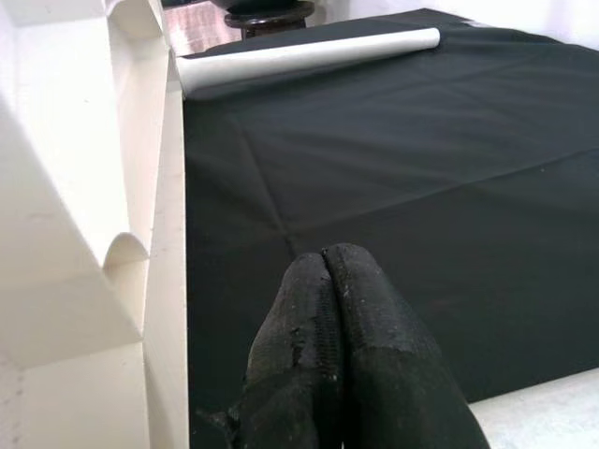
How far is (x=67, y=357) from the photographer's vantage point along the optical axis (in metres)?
0.112

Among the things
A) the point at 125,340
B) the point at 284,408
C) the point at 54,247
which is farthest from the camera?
the point at 125,340

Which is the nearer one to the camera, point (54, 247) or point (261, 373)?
point (261, 373)

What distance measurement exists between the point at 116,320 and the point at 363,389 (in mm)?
80

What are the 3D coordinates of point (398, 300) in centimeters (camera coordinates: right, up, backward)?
(1.8, -1.5, -7.2)

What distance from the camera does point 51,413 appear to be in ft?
0.350

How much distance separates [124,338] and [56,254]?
39 millimetres

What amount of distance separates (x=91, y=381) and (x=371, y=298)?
0.298 ft

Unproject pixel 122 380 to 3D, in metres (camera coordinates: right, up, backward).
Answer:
(-0.053, -0.047, -0.113)

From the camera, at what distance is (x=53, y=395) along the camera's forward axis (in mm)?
108

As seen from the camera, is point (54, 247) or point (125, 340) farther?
point (125, 340)

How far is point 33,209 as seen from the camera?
81mm

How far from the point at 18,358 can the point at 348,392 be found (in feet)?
0.318

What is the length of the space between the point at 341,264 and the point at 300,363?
24mm

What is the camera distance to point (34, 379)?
0.364 ft

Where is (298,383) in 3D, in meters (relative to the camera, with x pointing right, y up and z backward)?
(0.000, -0.025, -0.058)

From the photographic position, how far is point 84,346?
11.0 cm

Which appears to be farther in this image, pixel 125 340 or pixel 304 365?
pixel 125 340

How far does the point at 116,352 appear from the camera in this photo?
0.116 metres

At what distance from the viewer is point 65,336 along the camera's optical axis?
10.3 cm

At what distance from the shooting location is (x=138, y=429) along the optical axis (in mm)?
106

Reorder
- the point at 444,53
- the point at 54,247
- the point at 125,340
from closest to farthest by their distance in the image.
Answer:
the point at 54,247
the point at 125,340
the point at 444,53

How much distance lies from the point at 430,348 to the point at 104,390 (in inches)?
3.77
